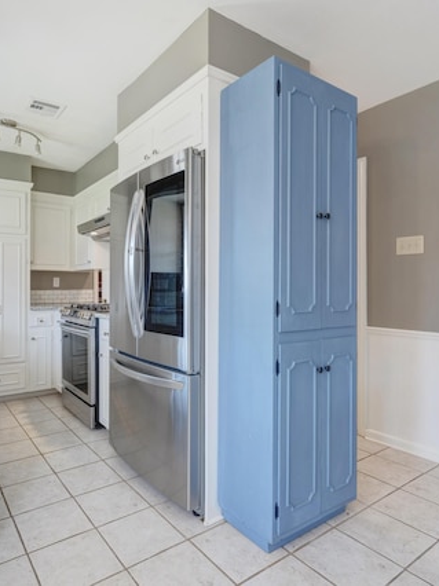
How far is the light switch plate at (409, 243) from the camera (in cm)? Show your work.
Edge pixels: (395, 246), (424, 244)
True size ≈ 20.0 cm
Size in the image = sqrt((424 - 395)^2 + (246 - 244)^2) = 29 px
Focal length ≈ 380 px
Depth = focal length * true size / size in the image = 380 * 20.0 / 29 = 262.1 cm
